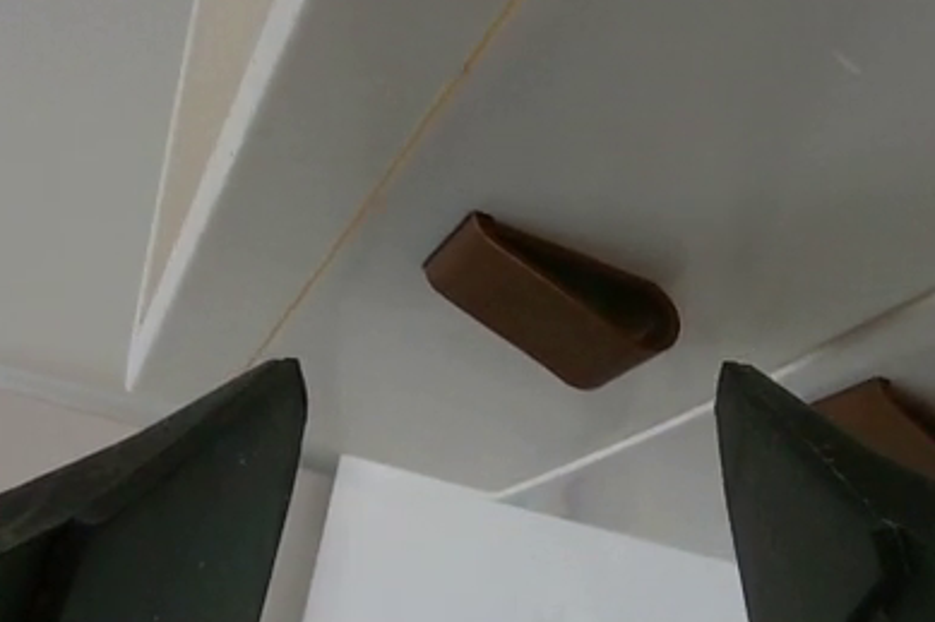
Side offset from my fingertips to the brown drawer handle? right by 7 millimeters
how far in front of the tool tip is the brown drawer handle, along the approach 5 millimeters
